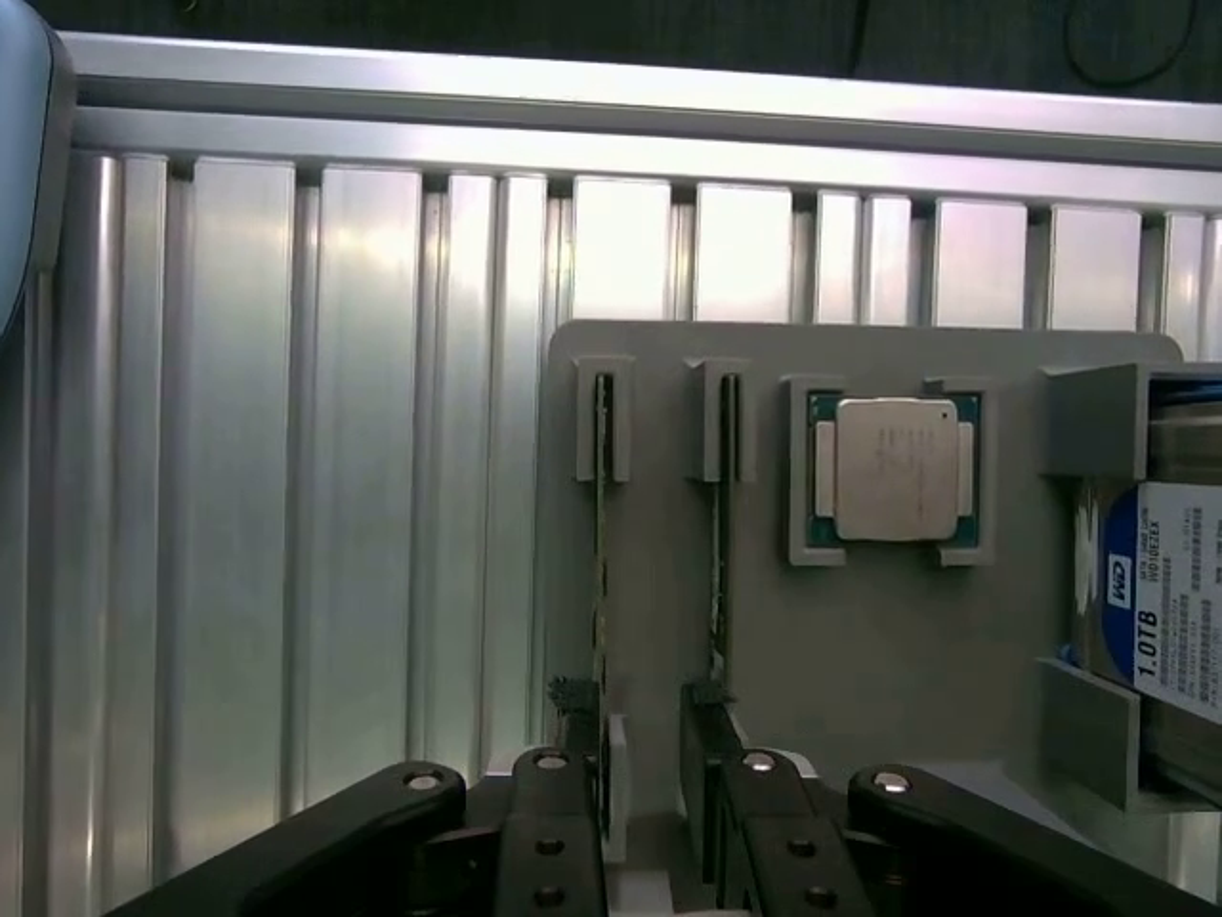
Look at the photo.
(1) I need the width of the square silver processor chip at 898,444. (Unit: centimetres)
Solution: 3.8
(2) How far back from the lens is the square silver processor chip at 898,444 (centimetres)?
Solution: 22.5
